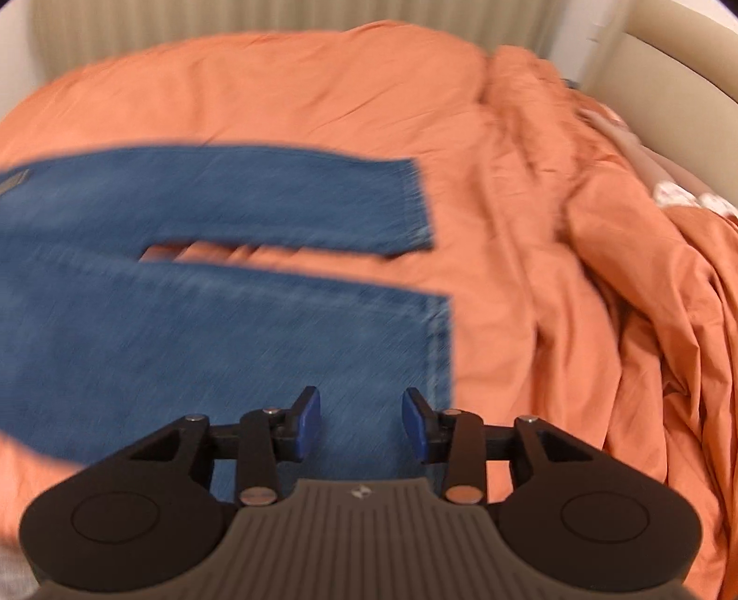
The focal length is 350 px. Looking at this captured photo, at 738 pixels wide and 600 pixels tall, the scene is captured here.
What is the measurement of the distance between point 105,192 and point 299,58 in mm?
530

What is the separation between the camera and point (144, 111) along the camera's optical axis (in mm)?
463

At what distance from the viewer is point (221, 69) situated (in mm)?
578

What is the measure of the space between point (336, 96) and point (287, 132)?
13.8 centimetres

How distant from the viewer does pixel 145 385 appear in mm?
210

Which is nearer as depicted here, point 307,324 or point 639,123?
point 307,324

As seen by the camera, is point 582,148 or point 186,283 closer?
point 186,283

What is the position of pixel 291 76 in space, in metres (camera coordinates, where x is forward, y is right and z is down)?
(0.569, -0.152, -0.444)

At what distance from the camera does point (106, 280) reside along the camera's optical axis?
258 mm

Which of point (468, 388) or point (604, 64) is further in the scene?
point (604, 64)

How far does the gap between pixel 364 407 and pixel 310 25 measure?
1.490 metres

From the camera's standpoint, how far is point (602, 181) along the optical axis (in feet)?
0.971

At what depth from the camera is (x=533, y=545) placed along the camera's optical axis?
0.039m

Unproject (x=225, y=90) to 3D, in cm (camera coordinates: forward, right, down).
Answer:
(52.0, -26.6, -39.3)

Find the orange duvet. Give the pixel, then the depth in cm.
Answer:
(283,90), 52.8 cm

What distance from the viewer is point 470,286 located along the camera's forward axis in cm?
29.6

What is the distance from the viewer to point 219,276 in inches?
10.69

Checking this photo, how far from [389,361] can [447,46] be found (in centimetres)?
80.5
